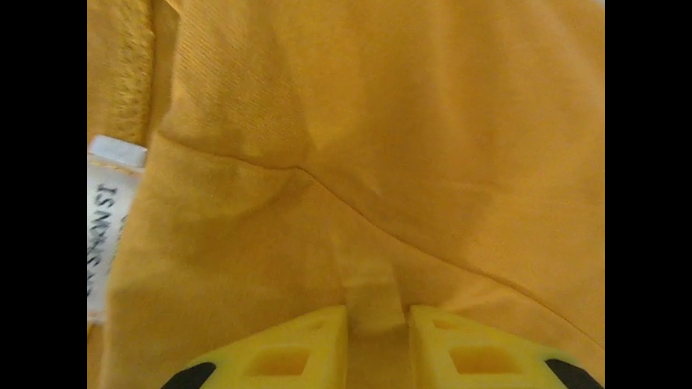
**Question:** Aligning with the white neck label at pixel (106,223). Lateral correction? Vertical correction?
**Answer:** left by 68 mm / up by 25 mm

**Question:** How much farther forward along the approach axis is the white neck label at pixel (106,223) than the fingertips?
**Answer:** roughly 8 mm

